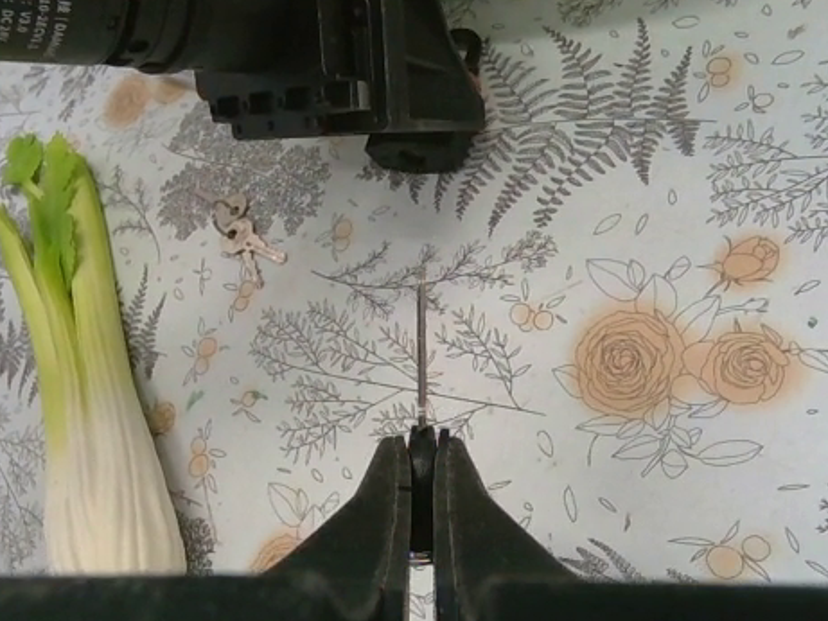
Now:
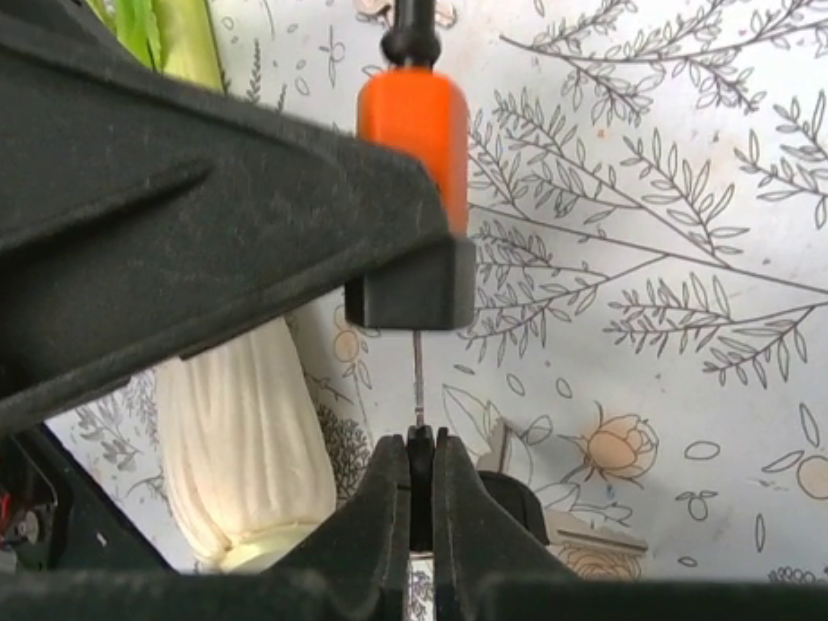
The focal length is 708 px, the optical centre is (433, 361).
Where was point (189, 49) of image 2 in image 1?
[94, 265]
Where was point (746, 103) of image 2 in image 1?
[439, 309]
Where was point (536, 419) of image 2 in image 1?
[329, 495]
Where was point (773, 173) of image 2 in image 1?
[453, 344]
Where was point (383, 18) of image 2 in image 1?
[239, 256]
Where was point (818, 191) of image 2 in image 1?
[473, 352]
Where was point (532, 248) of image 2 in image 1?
[328, 390]
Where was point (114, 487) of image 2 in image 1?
out of view
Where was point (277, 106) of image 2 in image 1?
[158, 306]
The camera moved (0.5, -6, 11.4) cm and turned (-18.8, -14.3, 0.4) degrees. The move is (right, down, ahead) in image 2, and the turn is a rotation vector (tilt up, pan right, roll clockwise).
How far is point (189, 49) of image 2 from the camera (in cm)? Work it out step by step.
Match in image 1: (94, 265)
Lens distortion: small
With the camera's turn undone = (94, 265) rotated by (18.8, 14.3, -0.4) degrees = (269, 29)
Shift in x = 269 - 189 = 80 px
Pixels from centre = 269 - 433 = -164 px
Depth = (focal length · move right - pixels from centre · move ahead) / shift = (708 · 0.5 - (-164) · 11.4) / 80 = (354 - (-1869.6)) / 80 = 2223.6 / 80 = 27.8 cm
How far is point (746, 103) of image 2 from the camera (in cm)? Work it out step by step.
Match in image 1: (439, 309)
Lens distortion: small
With the camera's turn undone = (439, 309) rotated by (18.8, 14.3, -0.4) degrees = (629, 52)
Shift in x = 629 - 746 = -117 px
Pixels from centre = 629 - 433 = 196 px
Depth = (focal length · move right - pixels from centre · move ahead) / shift = (708 · 0.5 - 196 · 11.4) / (-117) = (354 - 2234.4) / (-117) = -1880.4 / (-117) = 16.1 cm
